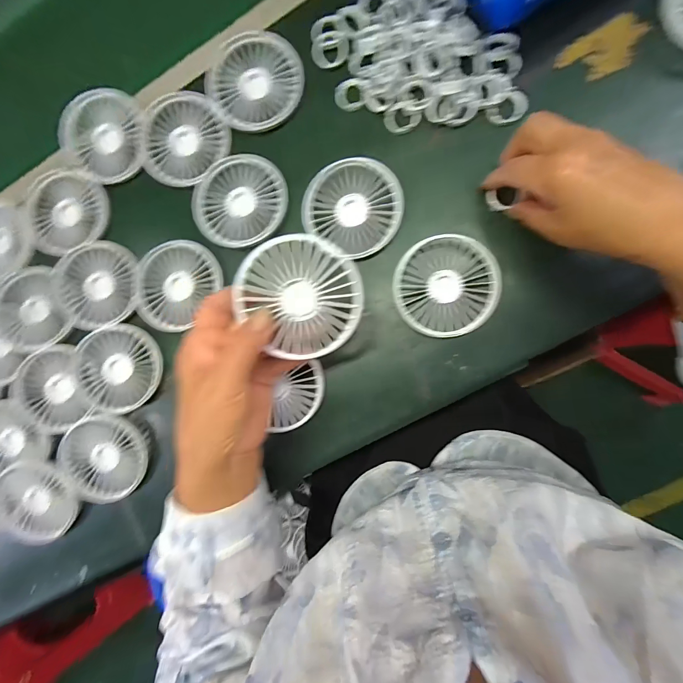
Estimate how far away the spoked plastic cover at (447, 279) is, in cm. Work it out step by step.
Edges: (392, 285), (501, 285)
True size ≈ 9.7 cm
Apparent size = 501 − 392 = 109 px
Focal length ≈ 340 px
Distance = focal length × true size ÷ apparent size = 340 × 9.7 ÷ 109 = 30.3 cm
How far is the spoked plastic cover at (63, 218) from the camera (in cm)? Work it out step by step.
Edges: (59, 169), (59, 257)
True size ≈ 9.5 cm
Apparent size = 257 − 169 = 88 px
Distance = focal length × true size ÷ apparent size = 340 × 9.5 ÷ 88 = 36.7 cm
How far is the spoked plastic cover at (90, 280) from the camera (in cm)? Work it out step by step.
Edges: (95, 241), (95, 329)
True size ≈ 9.2 cm
Apparent size = 329 − 241 = 88 px
Distance = focal length × true size ÷ apparent size = 340 × 9.2 ÷ 88 = 35.5 cm
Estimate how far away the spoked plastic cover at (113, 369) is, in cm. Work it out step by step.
Edges: (118, 324), (119, 415)
True size ≈ 9.4 cm
Apparent size = √((119 − 118)² + (415 − 324)²) = 91 px
Distance = focal length × true size ÷ apparent size = 340 × 9.4 ÷ 91 = 35.1 cm
